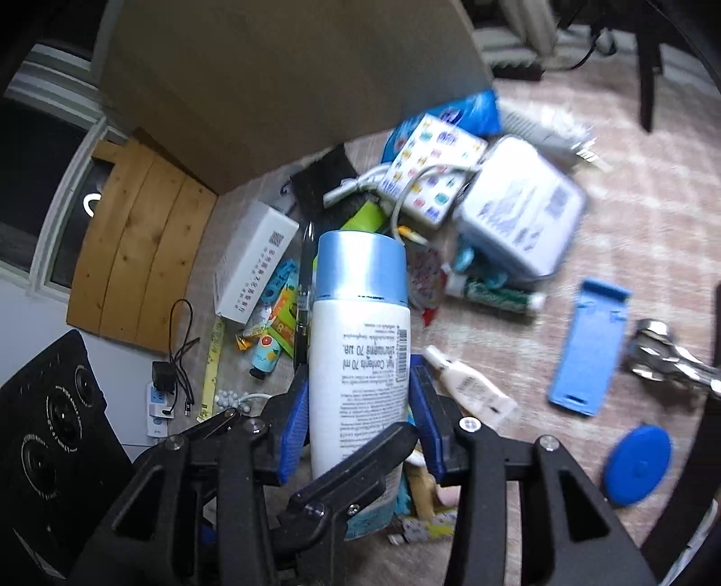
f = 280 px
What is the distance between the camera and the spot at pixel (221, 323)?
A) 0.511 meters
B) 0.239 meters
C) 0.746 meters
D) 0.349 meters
D)
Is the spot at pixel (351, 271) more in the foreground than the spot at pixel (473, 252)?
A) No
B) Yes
B)
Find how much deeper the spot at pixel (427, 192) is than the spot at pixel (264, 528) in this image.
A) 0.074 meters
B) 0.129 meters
B)
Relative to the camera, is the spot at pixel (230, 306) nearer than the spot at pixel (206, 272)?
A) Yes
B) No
A)
